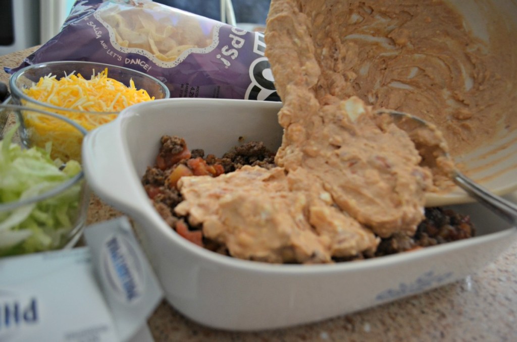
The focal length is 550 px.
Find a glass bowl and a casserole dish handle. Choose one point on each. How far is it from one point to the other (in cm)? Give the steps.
Glass bowl: at (87, 73), depth ≈ 45.5 cm
Casserole dish handle: at (111, 171), depth ≈ 27.8 cm
Gap in the image plane ≈ 10.6 cm
Depth gap = 45.5 - 27.8 = 17.7 cm
Straight-line distance = sqrt(gap in the image plane^2 + depth gap^2) = sqrt(10.6^2 + 17.7^2) = 20.6 cm
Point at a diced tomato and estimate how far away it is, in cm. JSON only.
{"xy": [204, 168], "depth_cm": 36.2}
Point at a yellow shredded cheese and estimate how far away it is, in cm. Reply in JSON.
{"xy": [78, 101], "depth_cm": 39.1}
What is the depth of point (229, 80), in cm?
49.3
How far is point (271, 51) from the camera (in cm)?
35.6
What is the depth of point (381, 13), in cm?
39.0
